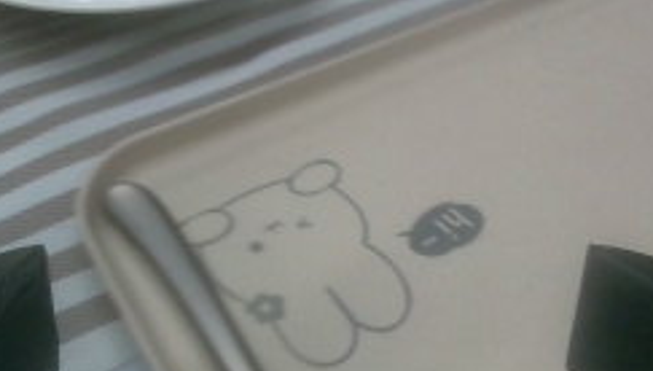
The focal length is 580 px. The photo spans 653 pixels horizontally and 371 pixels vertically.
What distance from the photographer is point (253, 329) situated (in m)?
0.177

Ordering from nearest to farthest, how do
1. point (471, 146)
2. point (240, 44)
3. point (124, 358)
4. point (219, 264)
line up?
point (124, 358), point (219, 264), point (471, 146), point (240, 44)

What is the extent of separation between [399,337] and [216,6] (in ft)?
0.601

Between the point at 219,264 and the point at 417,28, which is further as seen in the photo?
the point at 417,28

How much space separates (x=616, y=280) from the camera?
0.289 feet

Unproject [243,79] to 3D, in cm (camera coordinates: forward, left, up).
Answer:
(25.2, 3.7, 4.5)

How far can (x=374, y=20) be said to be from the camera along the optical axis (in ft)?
0.954

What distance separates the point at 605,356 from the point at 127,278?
0.454 feet

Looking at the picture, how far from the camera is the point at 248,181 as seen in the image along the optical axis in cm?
21.4

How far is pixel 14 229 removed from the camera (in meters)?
0.188

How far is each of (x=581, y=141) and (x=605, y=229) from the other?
1.74 inches

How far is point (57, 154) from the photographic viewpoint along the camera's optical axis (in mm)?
212

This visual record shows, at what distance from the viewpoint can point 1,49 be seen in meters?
0.245

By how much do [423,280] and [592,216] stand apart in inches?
2.90

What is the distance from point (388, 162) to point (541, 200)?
58 millimetres

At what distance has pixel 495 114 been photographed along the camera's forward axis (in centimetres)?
25.6

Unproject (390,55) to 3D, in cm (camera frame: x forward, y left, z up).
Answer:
(26.5, -2.7, 5.6)

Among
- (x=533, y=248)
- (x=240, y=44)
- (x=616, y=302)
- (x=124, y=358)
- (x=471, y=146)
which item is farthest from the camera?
(x=240, y=44)

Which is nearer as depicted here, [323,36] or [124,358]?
[124,358]

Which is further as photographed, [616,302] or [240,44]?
[240,44]

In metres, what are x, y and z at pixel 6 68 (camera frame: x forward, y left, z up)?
(0.238, 0.137, 0.051)

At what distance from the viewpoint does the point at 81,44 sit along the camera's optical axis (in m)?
0.254

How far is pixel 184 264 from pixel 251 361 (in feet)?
0.132
